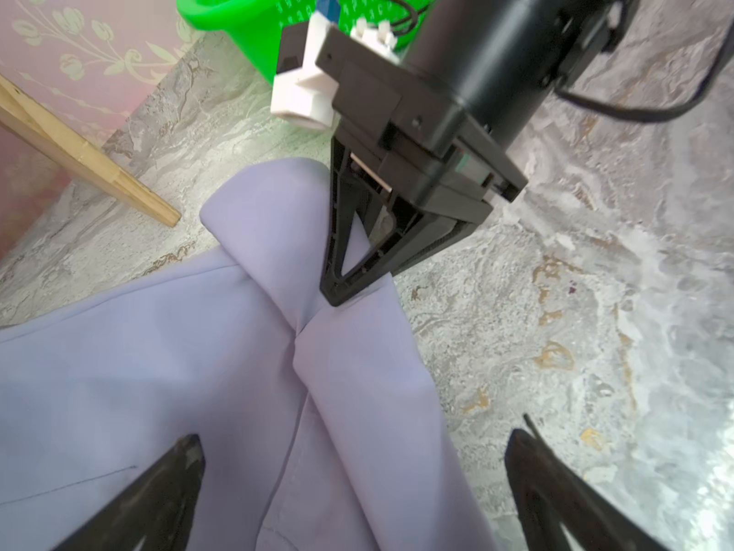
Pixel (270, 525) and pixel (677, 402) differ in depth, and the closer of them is pixel (677, 402).
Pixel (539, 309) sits 6.5 inches from the camera.
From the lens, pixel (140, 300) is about 8.2 inches away.
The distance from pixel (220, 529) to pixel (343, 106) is 8.0 inches.
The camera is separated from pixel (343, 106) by 4.2 inches.
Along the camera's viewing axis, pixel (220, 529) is 6.4 inches out.
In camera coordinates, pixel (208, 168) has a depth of 11.6 inches.
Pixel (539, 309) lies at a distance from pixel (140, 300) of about 9.8 inches.
